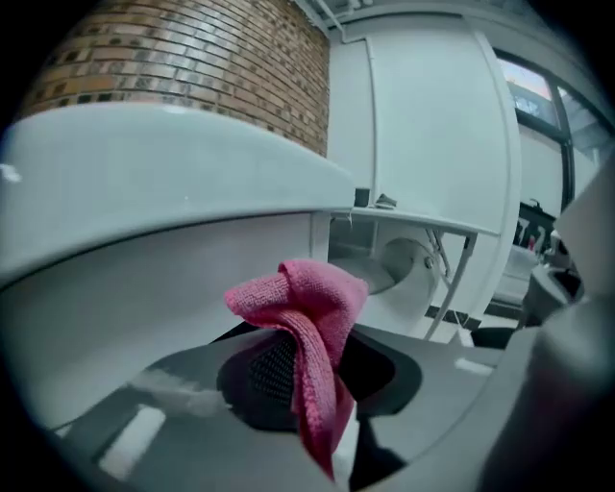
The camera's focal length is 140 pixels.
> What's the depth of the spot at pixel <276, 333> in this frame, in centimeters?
Close to 7.9 centimeters.
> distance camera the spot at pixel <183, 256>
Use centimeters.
Somewhere near 7.0 centimeters.
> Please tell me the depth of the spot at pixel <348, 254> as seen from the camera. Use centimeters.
It's roughly 106.3 centimeters from the lens.
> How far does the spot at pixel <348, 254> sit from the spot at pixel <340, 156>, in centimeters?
About 74.5 centimeters, straight-line.
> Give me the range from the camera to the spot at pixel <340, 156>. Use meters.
0.971 meters from the camera.
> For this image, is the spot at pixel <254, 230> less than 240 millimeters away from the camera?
Yes.
